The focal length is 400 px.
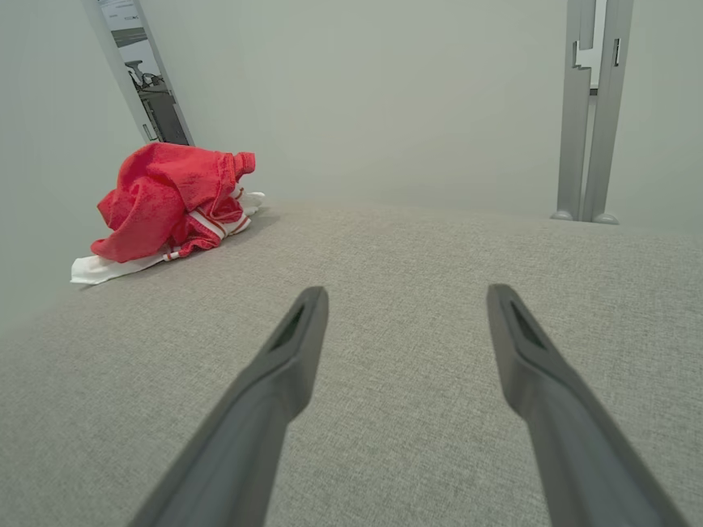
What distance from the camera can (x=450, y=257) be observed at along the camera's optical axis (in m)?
0.354

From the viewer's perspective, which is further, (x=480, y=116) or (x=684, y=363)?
(x=480, y=116)

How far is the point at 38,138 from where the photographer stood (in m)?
0.763

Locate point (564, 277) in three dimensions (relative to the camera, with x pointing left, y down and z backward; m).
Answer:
(-0.164, 0.011, -0.293)

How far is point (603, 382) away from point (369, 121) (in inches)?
27.08

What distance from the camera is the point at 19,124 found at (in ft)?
2.418

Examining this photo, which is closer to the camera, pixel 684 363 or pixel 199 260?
pixel 684 363

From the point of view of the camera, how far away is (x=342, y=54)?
75.3cm

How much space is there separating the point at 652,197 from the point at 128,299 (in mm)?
712

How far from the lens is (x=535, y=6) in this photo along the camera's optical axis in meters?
0.538

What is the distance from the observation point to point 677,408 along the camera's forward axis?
0.184 metres

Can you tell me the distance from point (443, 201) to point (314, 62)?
374 millimetres

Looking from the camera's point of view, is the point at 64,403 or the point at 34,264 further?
the point at 34,264

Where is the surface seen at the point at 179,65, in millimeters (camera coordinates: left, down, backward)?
(421, -489, -1021)

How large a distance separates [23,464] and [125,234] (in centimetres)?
22.9

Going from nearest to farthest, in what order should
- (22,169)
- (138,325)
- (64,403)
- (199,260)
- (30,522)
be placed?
(30,522)
(64,403)
(138,325)
(199,260)
(22,169)

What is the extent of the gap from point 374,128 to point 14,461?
0.705 metres

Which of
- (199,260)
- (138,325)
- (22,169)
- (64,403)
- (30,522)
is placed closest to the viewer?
(30,522)

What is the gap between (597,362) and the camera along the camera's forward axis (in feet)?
0.718

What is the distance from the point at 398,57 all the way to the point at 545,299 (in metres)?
0.572

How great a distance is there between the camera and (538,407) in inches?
2.91

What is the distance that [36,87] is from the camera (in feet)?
2.444

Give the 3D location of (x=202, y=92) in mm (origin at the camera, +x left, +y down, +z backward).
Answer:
(367, -424, -1026)
